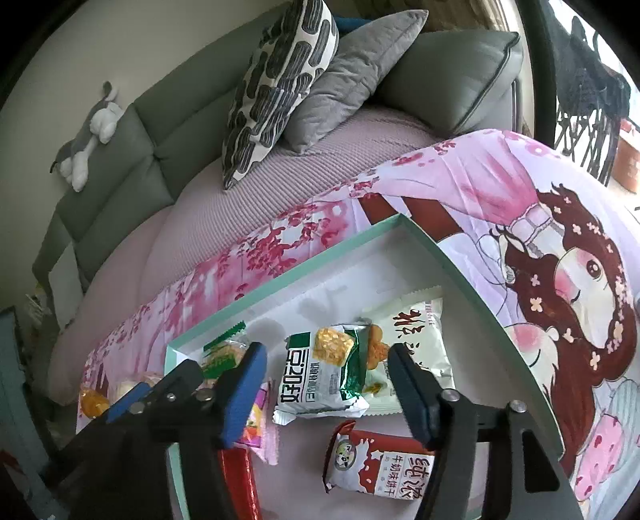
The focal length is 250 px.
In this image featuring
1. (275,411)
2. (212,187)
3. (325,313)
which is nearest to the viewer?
(275,411)

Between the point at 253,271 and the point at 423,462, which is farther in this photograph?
the point at 253,271

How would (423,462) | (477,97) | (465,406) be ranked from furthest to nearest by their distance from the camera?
1. (477,97)
2. (423,462)
3. (465,406)

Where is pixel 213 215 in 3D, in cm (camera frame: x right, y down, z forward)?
(-21.2, -12.8, 42.4)

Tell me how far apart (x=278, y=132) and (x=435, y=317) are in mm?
426

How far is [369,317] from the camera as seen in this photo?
0.183m

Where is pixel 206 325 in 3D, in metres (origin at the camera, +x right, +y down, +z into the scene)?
(-0.126, 0.046, 0.237)

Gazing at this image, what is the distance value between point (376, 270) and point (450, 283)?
7.1 cm

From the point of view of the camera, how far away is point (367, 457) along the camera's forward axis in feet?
0.386

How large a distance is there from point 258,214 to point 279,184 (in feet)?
0.210

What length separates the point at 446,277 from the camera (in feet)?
0.577

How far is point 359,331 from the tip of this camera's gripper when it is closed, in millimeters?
48

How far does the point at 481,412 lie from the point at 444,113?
1.407ft

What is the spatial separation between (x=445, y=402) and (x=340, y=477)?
0.097m

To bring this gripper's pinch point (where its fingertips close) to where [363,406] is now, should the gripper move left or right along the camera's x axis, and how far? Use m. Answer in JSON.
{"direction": "right", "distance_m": 0.023}

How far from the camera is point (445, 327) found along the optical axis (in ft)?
0.544

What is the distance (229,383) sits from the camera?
3.19 inches

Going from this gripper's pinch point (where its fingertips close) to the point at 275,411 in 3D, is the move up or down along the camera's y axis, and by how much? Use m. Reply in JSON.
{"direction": "down", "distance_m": 0.053}

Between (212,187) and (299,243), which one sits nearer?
(299,243)

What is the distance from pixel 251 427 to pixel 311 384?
5.3 cm

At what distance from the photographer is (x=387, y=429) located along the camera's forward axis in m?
0.145

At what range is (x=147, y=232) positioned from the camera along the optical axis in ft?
2.306

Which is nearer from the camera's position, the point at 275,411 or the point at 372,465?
the point at 372,465

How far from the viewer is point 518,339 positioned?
136 millimetres

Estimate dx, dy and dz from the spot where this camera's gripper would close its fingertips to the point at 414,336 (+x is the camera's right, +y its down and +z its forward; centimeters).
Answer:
(5.9, 0.0, 2.7)

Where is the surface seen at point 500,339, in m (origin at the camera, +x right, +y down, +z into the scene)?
(0.116, 0.038, 0.129)

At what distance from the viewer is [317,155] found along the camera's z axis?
0.387 meters
